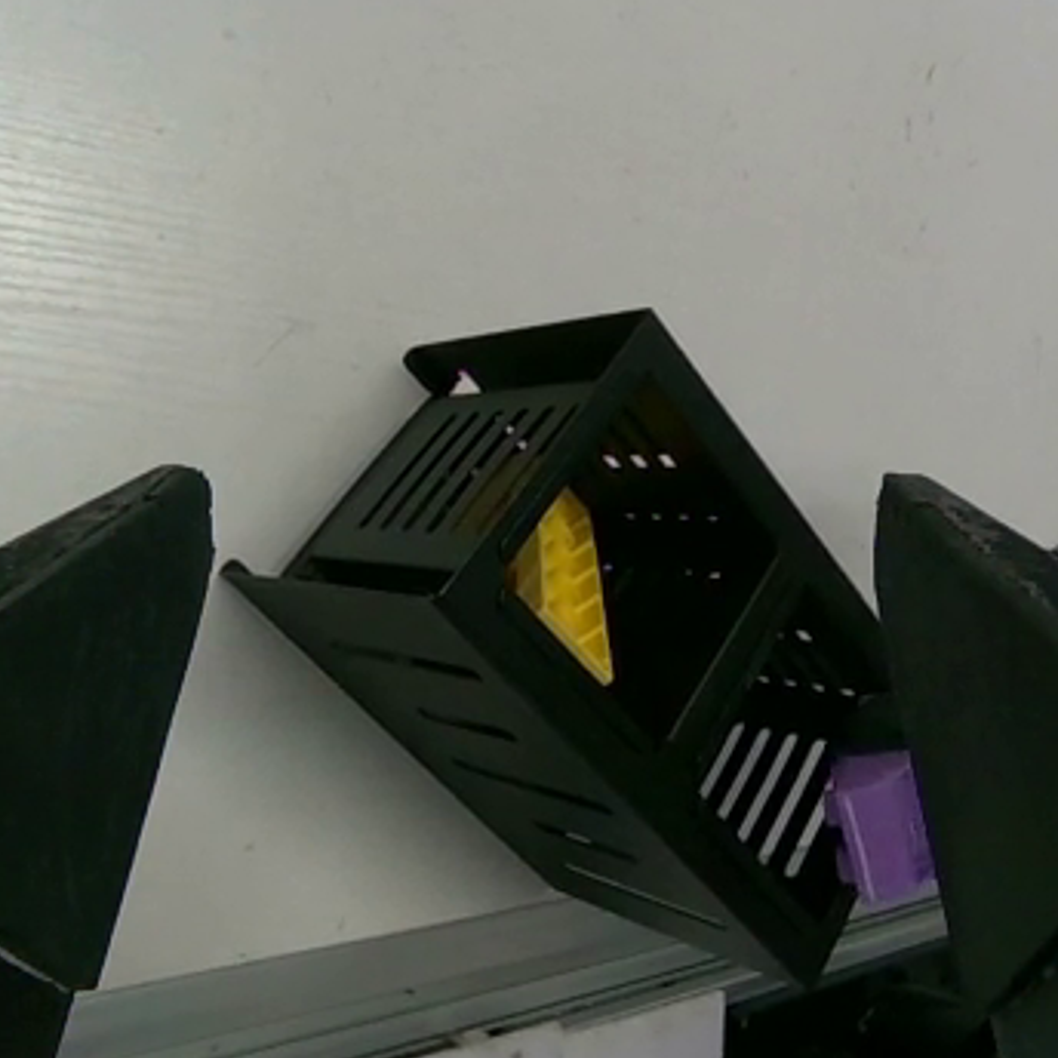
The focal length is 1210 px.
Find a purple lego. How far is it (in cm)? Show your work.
Pixel: (871, 804)
Edges: (861, 757), (893, 898)
Size in pixels = √((893 - 861)² + (898 - 757)²) = 145 px
True size ≈ 4.2 cm
Distance from the camera = focal length × true size / size in pixels = 1210 × 4.2 / 145 = 35.0 cm
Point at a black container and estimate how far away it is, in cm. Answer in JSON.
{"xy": [659, 795], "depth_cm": 33.4}
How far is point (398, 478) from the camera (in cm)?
39.1
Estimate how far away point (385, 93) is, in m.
0.447
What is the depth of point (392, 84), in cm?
45.0
